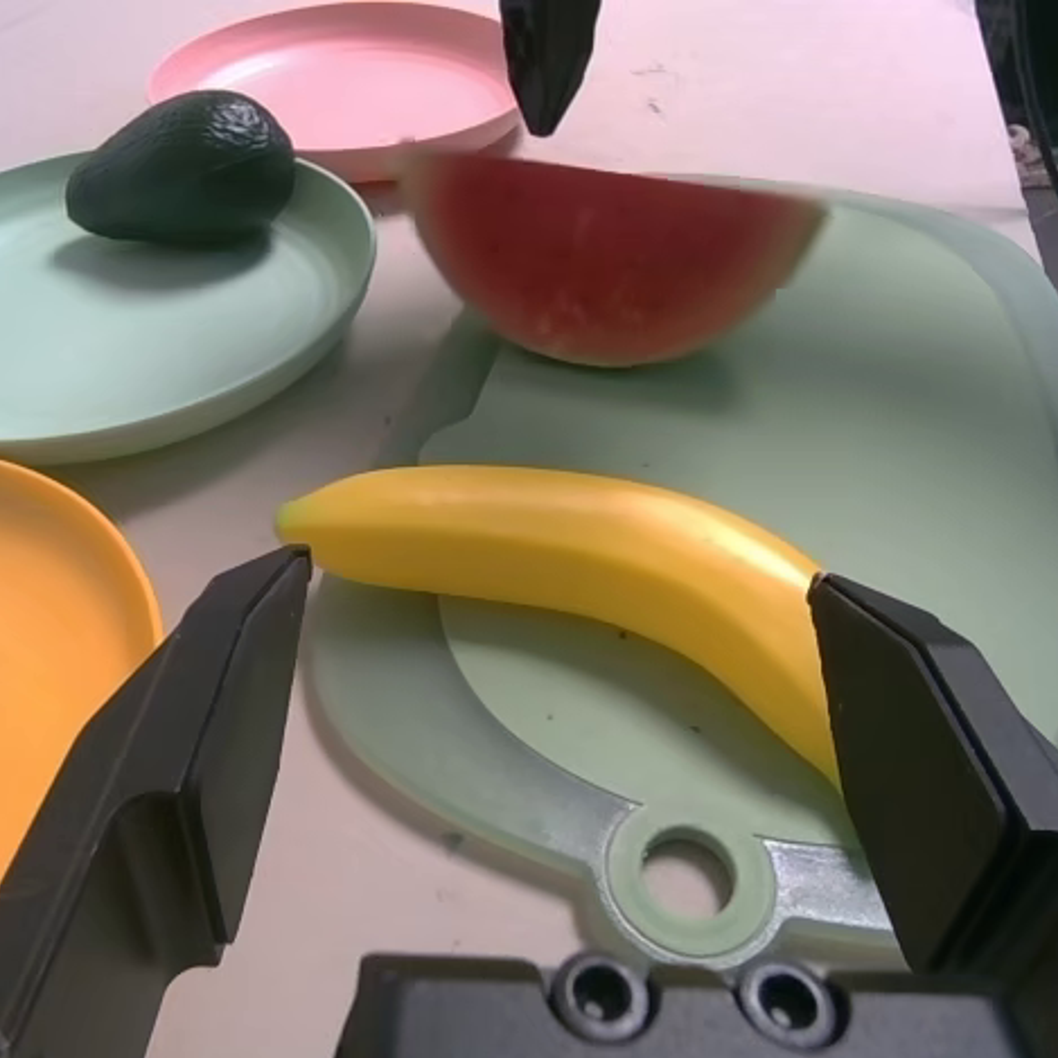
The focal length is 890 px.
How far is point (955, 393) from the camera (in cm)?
29.8
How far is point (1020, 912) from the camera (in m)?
0.08
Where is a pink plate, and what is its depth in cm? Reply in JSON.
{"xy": [359, 80], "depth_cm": 48.9}
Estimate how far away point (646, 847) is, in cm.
19.1
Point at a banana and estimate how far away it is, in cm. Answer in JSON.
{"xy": [655, 562], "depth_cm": 21.0}
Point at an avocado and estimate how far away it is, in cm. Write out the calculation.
Location: (199, 170)
Edge pixels: (77, 169), (294, 169)
Apparent size = 294 − 77 = 217 px
Real size ≈ 8.5 cm
Distance from the camera = focal length × real size ÷ apparent size = 890 × 8.5 ÷ 217 = 34.9 cm
